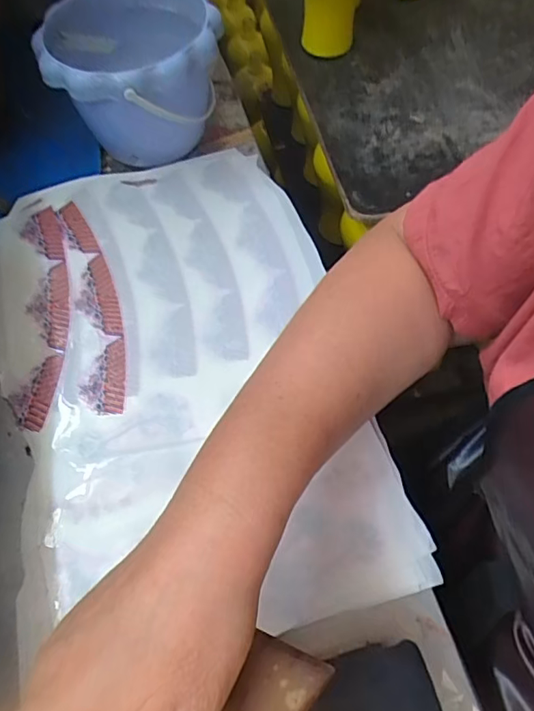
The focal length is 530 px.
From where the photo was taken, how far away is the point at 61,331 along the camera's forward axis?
16.48 inches

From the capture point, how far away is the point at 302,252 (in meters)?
0.45

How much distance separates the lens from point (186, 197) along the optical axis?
478 mm

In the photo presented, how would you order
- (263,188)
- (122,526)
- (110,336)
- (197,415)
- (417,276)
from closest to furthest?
(417,276) < (122,526) < (197,415) < (110,336) < (263,188)

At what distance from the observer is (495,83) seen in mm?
690

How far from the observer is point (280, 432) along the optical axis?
23.6 centimetres

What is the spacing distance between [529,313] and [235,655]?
19.5cm

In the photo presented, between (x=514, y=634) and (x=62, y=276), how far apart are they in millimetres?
405

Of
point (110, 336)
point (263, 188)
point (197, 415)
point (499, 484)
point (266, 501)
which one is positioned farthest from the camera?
point (263, 188)

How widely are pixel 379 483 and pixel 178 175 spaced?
32.3cm

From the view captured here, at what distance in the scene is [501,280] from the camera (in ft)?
0.87

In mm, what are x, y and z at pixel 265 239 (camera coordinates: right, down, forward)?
(-1, -101, 456)

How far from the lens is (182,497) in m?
0.23

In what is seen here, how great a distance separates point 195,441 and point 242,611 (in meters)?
0.18

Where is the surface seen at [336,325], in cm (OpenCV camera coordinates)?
(3.6, -1.6, 27.7)

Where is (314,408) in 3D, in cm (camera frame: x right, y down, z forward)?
(2.2, 2.5, 24.9)

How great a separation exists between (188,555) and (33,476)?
0.688 ft

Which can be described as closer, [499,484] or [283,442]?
[283,442]

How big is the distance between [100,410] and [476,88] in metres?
0.64

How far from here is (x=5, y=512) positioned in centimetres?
35.7

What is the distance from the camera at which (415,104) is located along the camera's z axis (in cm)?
67.3

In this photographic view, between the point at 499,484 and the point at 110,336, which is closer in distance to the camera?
the point at 499,484

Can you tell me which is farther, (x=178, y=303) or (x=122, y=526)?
(x=178, y=303)
